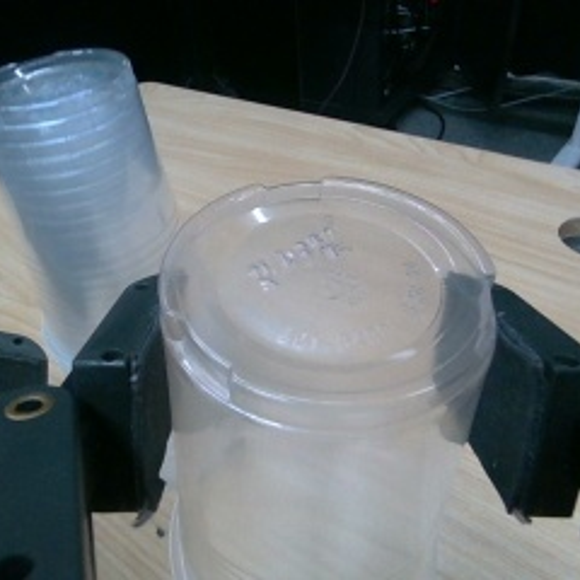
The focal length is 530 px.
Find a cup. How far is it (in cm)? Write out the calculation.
Position in the image: (327, 281)
Edges: (170, 383), (481, 375)
Span in pixels = √((481 − 170)² + (383 − 375)²) = 311 px
True span ≈ 4.4 cm
Distance from the camera = focal length × true span ÷ span in pixels = 530 × 4.4 ÷ 311 = 7.5 cm
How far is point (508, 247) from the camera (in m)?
0.357
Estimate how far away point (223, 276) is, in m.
0.082
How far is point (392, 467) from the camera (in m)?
0.073
